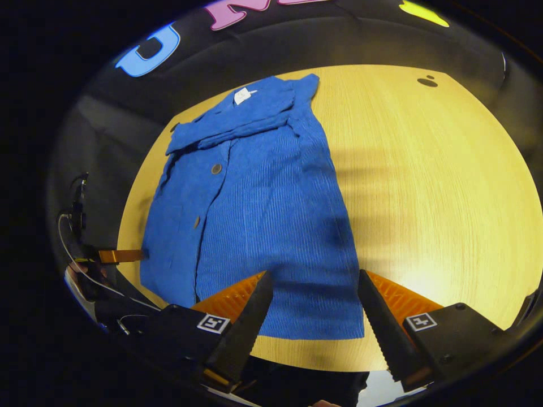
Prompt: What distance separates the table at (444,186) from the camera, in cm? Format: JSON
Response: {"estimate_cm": 13.8}

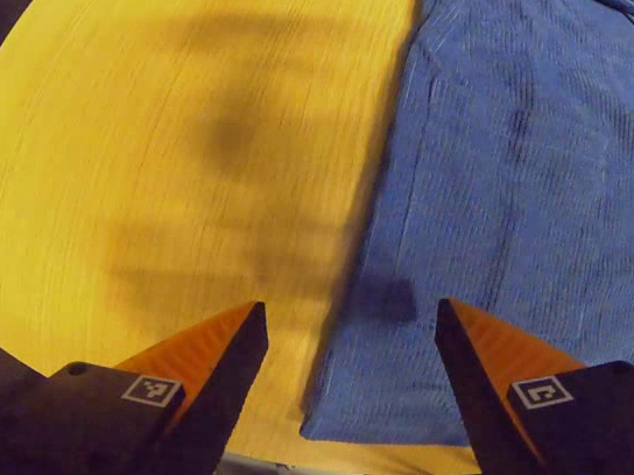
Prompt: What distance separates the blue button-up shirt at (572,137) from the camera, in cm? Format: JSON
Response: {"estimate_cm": 15.8}

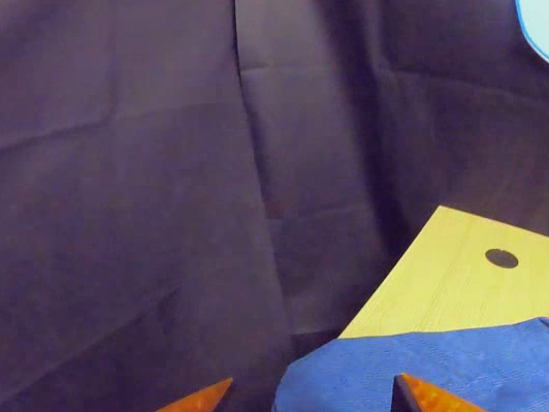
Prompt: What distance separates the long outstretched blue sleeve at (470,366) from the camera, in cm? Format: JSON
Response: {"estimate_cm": 23.0}

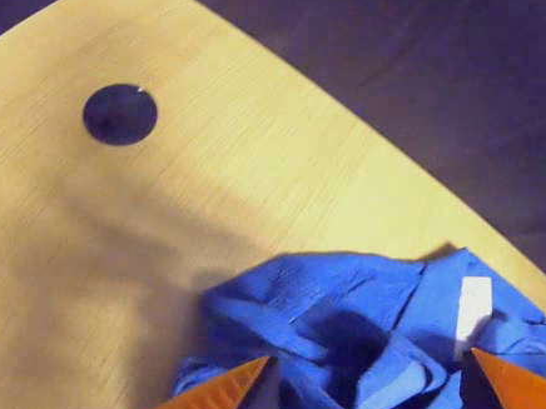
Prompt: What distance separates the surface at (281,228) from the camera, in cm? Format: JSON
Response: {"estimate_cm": 32.9}

